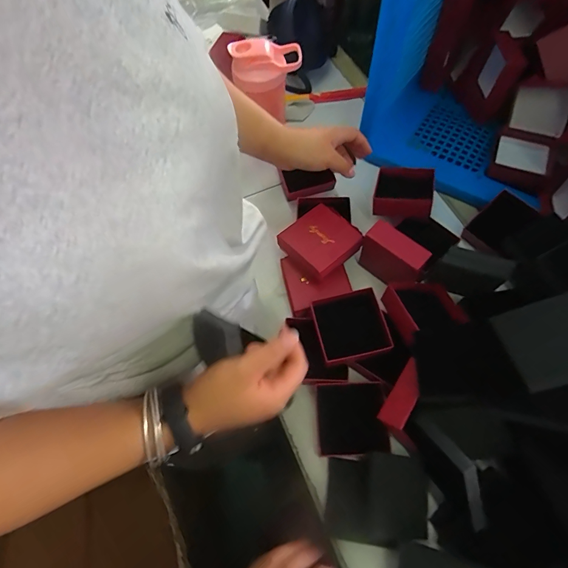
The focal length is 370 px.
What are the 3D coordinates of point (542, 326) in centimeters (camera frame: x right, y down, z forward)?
(25.8, 4.3, 37.2)

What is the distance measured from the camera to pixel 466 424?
15.73 inches

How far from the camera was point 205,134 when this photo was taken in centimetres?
25.8

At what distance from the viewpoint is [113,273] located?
20.5 cm

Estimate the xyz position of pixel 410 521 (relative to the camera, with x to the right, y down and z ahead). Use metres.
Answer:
(0.146, 0.274, 0.427)

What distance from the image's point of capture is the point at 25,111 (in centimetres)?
17.4

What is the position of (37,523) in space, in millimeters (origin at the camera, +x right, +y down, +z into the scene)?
(-784, 763, 1176)

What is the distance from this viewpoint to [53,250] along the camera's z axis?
0.182m

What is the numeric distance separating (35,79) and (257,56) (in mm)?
494

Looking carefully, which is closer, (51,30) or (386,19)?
(51,30)

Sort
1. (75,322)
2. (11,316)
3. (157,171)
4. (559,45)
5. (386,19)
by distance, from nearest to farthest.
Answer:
(11,316), (75,322), (157,171), (386,19), (559,45)

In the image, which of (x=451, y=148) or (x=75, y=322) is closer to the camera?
(x=75, y=322)

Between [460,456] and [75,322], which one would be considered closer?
[75,322]

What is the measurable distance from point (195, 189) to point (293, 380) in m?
0.178

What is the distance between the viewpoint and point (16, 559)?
43.68 inches

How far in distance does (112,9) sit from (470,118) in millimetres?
702

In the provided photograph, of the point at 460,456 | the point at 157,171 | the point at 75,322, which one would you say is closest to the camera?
the point at 75,322

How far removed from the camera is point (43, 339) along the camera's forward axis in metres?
0.189

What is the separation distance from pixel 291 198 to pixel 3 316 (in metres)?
0.547

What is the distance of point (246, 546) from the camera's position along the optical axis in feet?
3.496

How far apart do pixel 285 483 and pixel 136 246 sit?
113.0cm

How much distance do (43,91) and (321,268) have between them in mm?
384

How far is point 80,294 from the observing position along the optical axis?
0.633 ft
